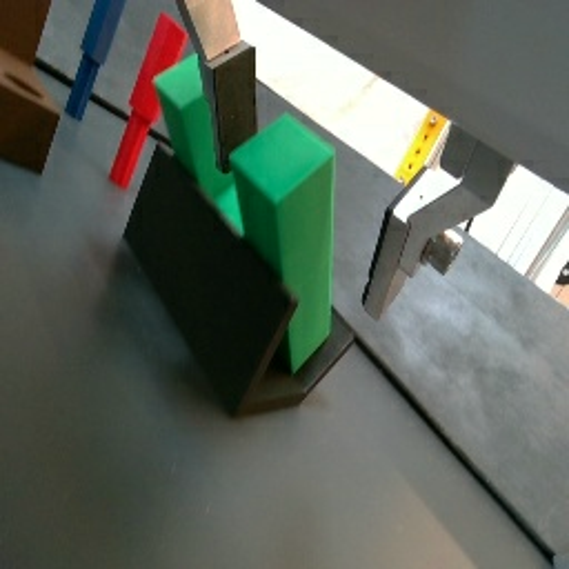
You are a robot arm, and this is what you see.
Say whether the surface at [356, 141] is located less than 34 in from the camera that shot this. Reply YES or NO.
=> YES
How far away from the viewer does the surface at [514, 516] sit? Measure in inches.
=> approximately 11.0 in
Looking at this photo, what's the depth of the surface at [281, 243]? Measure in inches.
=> approximately 5.4 in
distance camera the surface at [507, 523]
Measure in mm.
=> approximately 267 mm
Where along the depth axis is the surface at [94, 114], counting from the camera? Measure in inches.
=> approximately 15.1 in
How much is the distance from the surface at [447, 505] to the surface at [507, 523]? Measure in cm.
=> approximately 8.7 cm
